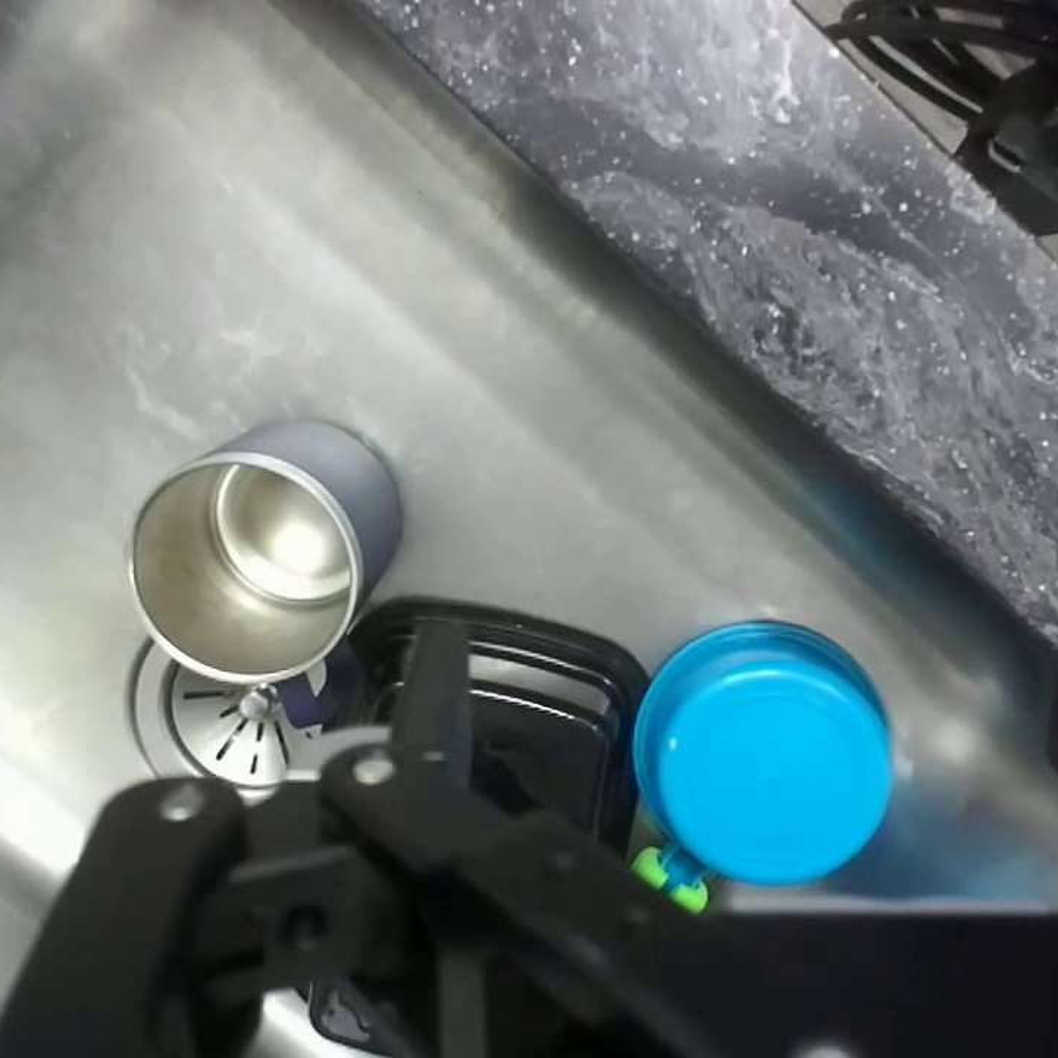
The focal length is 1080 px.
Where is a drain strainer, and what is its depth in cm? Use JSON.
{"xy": [212, 725], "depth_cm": 51.0}
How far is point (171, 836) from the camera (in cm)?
10.1
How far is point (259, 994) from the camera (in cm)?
11.4
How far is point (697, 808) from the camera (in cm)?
46.4
